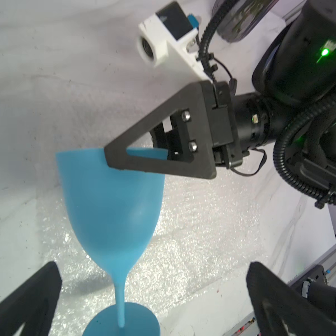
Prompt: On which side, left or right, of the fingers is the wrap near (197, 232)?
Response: Right.

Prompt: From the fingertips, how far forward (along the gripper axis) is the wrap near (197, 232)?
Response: About 6.9 in.

